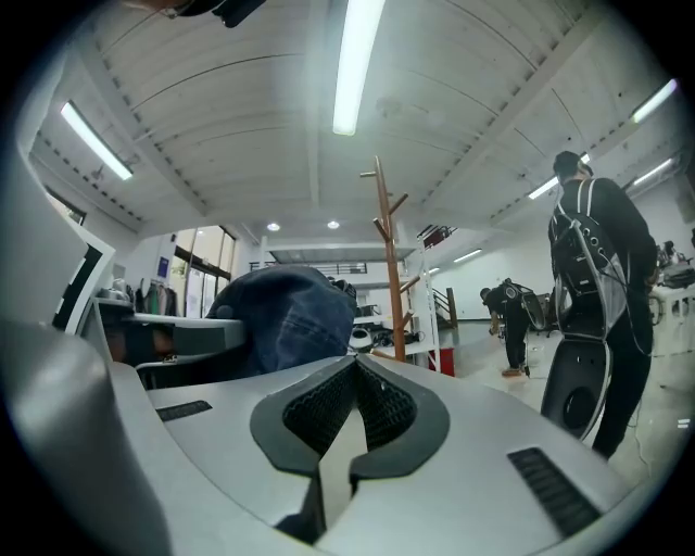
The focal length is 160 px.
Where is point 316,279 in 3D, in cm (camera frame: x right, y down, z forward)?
(-3.3, 0.1, 14.3)

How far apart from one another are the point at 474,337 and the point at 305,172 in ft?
15.954

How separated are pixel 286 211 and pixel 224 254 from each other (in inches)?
211.78

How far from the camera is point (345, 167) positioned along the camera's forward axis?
6.166ft

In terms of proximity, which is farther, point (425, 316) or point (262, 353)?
point (425, 316)

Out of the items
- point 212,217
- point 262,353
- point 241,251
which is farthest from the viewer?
point 241,251

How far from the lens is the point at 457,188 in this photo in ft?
7.390

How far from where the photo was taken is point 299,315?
114mm

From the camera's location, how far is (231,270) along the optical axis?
6.102m

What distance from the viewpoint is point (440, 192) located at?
86.91 inches

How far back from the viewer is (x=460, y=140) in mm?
1392

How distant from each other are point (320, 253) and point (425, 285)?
141.7 cm

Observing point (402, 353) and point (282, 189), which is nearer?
point (402, 353)

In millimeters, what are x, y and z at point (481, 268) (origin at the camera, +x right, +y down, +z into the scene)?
(3943, -317, 4316)

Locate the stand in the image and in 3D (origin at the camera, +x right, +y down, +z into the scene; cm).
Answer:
(391,258), at (11.8, -6.4, 51.0)

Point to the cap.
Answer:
(286, 316)

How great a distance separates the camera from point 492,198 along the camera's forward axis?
2394 millimetres

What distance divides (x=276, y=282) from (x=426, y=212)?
3.100 m

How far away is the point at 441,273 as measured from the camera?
19.224 feet
